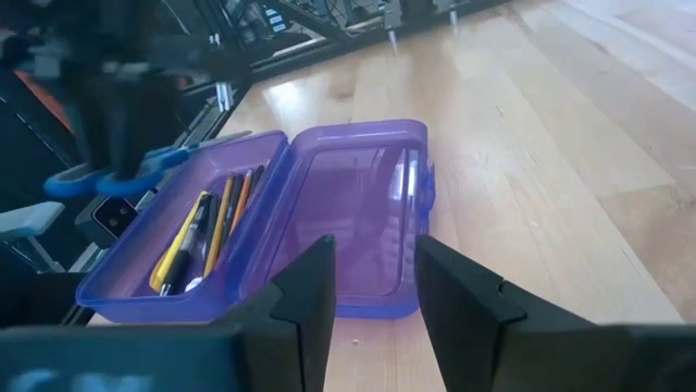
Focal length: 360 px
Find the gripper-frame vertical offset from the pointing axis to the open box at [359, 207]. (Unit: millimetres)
59mm down
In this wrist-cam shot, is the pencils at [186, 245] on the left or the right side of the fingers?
left
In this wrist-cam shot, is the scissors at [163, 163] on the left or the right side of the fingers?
left
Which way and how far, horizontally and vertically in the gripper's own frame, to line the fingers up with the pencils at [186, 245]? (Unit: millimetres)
157mm left / 100mm down
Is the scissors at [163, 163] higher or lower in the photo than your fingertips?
higher
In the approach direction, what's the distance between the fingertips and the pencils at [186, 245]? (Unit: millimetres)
190mm
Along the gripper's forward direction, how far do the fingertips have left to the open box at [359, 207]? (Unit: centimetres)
18cm
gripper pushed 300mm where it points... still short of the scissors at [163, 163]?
no
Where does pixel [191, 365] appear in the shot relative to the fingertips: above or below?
below
